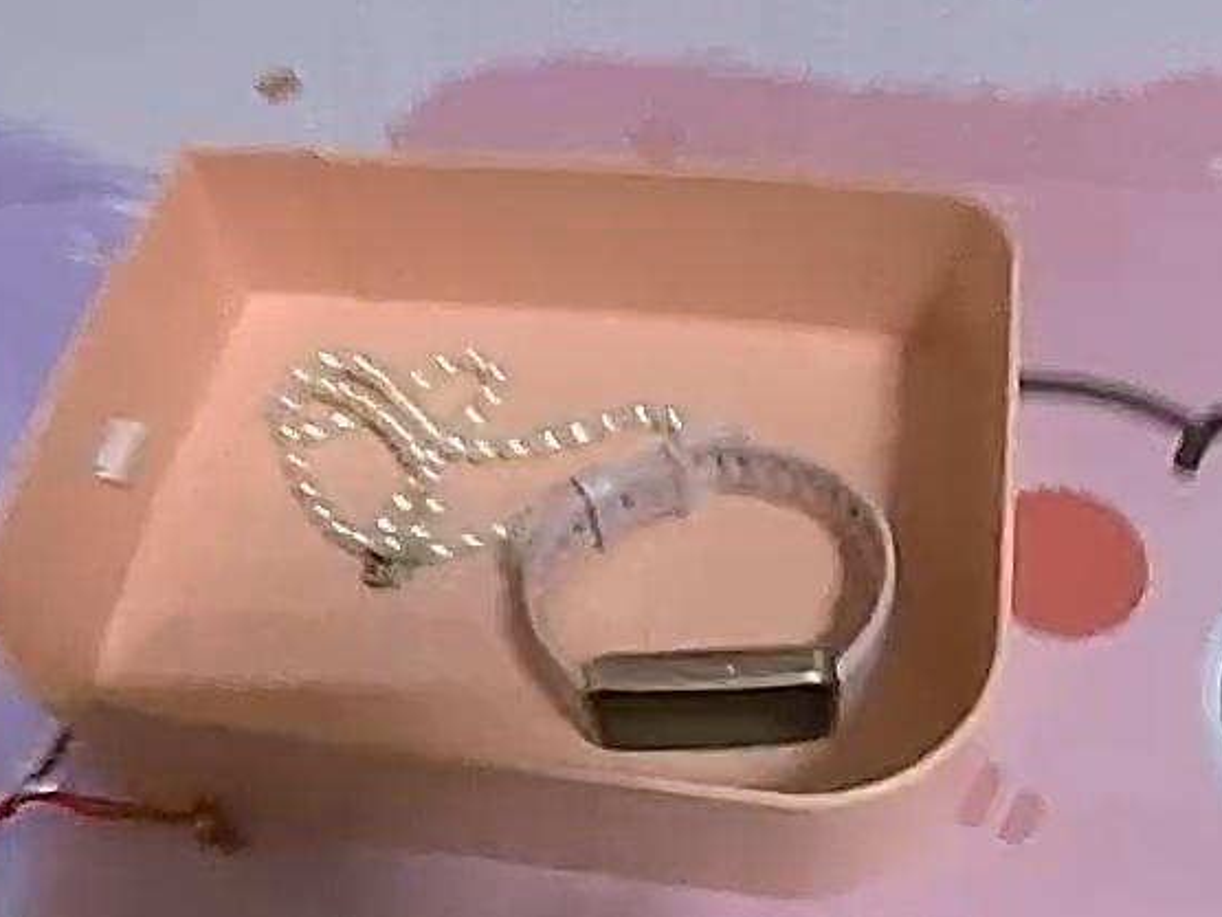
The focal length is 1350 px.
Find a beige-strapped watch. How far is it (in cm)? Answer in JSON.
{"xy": [728, 695], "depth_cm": 22.3}
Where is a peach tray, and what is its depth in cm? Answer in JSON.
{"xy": [154, 586], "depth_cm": 26.9}
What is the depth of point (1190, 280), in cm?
28.6
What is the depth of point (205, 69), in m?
0.364
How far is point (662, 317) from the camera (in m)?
0.288
